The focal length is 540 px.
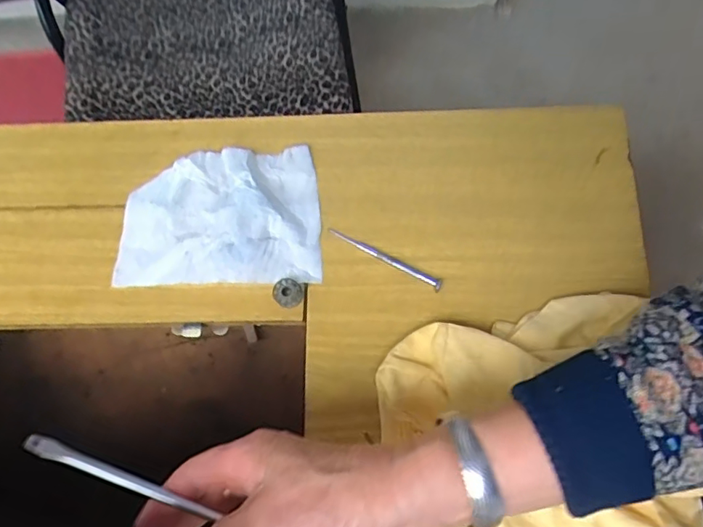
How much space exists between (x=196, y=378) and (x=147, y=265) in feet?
0.678

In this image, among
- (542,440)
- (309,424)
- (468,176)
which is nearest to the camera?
(542,440)

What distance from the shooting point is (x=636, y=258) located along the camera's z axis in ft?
1.300

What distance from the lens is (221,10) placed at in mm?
889

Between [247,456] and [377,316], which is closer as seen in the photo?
[247,456]

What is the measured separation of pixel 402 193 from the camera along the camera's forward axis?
0.433 meters

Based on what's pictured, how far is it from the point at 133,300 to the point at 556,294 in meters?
0.320

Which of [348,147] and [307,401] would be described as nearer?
[307,401]

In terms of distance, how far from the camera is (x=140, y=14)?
88.9 cm

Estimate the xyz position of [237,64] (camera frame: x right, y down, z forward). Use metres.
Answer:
(-0.173, -0.304, 0.844)

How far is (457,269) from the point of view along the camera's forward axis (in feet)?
1.343

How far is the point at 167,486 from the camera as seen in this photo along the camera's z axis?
307 millimetres

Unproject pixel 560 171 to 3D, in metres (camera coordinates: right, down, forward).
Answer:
(0.168, -0.074, 0.426)

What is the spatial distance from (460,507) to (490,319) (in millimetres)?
158

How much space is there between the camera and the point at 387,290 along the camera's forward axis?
0.413m

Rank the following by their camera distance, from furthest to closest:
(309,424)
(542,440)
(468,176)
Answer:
1. (468,176)
2. (309,424)
3. (542,440)

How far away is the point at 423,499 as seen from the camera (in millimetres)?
262

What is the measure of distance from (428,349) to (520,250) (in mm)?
106

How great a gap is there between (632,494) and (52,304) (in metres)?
0.416

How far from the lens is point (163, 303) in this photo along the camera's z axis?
427 mm

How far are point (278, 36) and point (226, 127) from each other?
1.468 ft

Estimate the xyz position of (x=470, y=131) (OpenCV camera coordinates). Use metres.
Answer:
(0.098, -0.109, 0.442)

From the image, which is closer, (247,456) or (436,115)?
(247,456)
